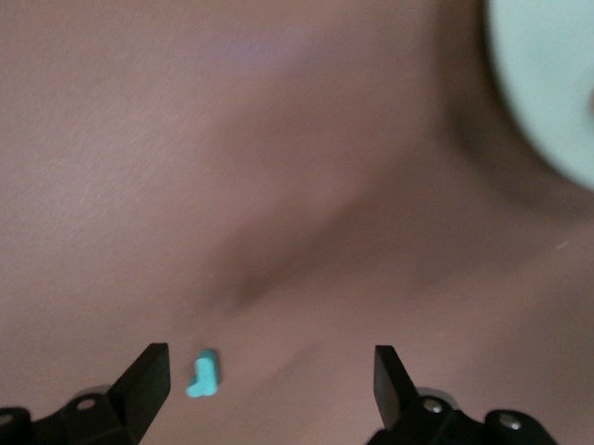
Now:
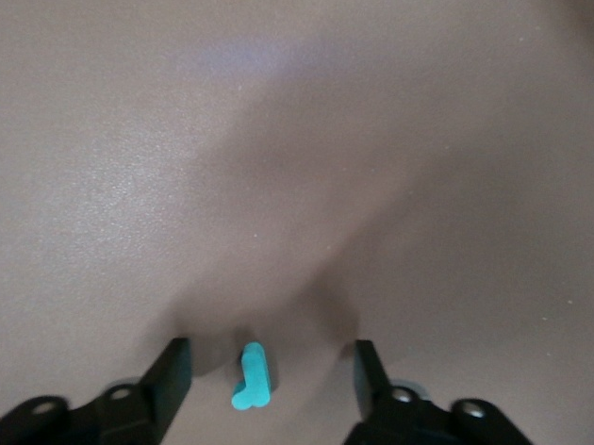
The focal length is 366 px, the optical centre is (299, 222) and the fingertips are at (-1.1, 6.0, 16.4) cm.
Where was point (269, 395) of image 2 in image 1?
[216, 387]
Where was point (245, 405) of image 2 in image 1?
[196, 394]
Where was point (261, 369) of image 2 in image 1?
[211, 369]
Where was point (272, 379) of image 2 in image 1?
[219, 375]
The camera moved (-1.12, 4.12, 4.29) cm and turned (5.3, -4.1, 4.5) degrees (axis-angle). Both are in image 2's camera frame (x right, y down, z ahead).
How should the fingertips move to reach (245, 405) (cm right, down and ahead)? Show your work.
Same point in image 1: (196, 394)
Lens distortion: small
Corrected for the turn = (196, 394) rotated by (-5.3, 4.1, -4.5) degrees = (235, 441)
Parallax in y = 441 − 405 = 36 px
Pixels from centre = 441 − 222 = 219 px
Depth = (focal length × move down − pixels from centre × move ahead) ÷ parallax = (366 × 4.12 − 219 × 4.29) ÷ 36 = (1507.92 − 939.51) ÷ 36 = 568.41 ÷ 36 = 15.8 cm
Right of the camera = (x − centre x) × depth ÷ focal length = (245 − 299) × 15.8 ÷ 366 = -2.3 cm
Down from the camera = (y − centre y) × depth ÷ focal length = (405 − 222) × 15.8 ÷ 366 = 7.9 cm
Offset = (right, down, depth) − fingertips = (-2.3, 7.9, 15.8) − (-1.1, 6.0, 16.4) = (-1.2, 1.9, -0.6) cm
Between the fingers? no
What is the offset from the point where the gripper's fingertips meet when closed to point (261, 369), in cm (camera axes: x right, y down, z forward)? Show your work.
Same point in image 1: (211, 369)
Lens distortion: small
Corrected for the turn = (211, 369) rotated by (-5.3, 4.1, -4.5) degrees = (248, 413)
Parallax in y = 413 − 369 = 44 px
Pixels from centre = 413 − 222 = 191 px
Depth = (focal length × move down − pixels from centre × move ahead) ÷ parallax = (366 × 4.12 − 191 × 4.29) ÷ 44 = (1507.92 − 819.39) ÷ 44 = 688.53 ÷ 44 = 15.6 cm
Right of the camera = (x − centre x) × depth ÷ focal length = (261 − 299) × 15.6 ÷ 366 = -1.6 cm
Down from the camera = (y − centre y) × depth ÷ focal length = (369 − 222) × 15.6 ÷ 366 = 6.3 cm
Offset = (right, down, depth) − fingertips = (-1.6, 6.3, 15.6) − (-1.1, 6.0, 16.4) = (-0.5, 0.3, -0.8) cm
Between the fingers? yes
